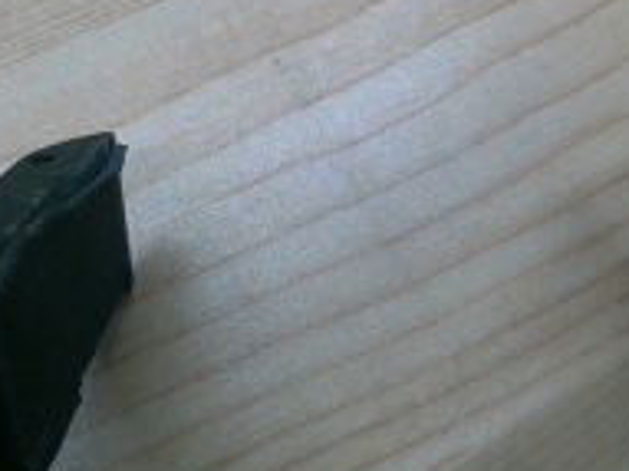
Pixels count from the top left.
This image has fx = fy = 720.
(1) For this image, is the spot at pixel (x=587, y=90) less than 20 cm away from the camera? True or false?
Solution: true
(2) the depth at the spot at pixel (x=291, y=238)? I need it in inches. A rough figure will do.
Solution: 4 in
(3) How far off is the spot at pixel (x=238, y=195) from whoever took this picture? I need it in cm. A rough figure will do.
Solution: 11 cm
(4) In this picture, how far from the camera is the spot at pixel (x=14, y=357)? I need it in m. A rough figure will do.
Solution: 0.07 m
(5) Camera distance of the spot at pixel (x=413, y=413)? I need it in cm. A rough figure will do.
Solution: 10 cm
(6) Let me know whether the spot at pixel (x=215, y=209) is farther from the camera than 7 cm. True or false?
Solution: true
